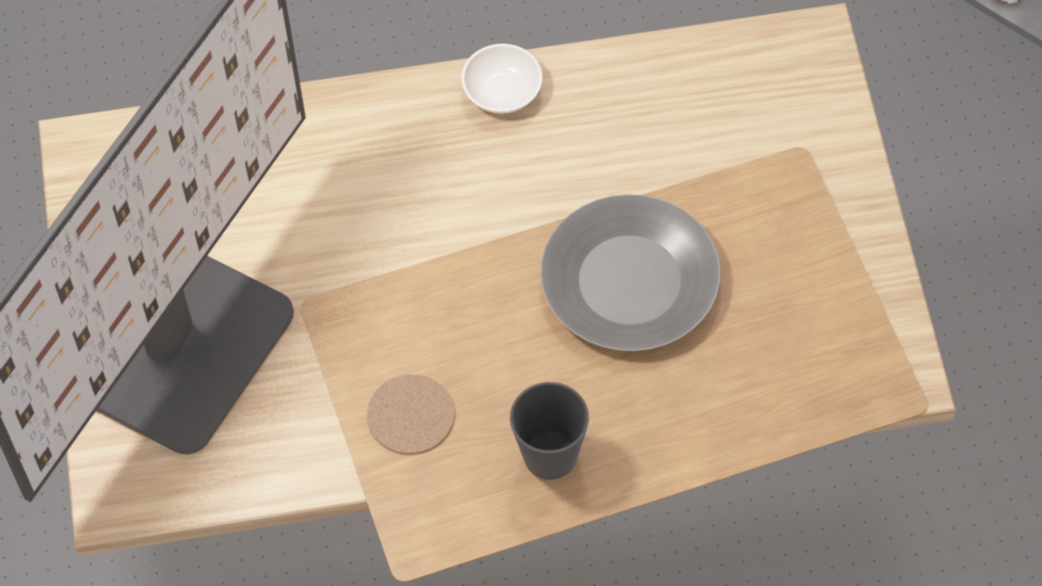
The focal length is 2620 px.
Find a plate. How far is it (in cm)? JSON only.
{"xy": [630, 272], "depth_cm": 291.5}
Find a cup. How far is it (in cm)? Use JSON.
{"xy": [549, 428], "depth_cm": 281.7}
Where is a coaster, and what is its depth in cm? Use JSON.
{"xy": [410, 414], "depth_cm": 283.6}
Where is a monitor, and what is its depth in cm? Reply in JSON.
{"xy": [145, 263], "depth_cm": 267.2}
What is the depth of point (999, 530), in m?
3.606
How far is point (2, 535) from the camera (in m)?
3.634
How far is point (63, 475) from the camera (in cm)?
367.7
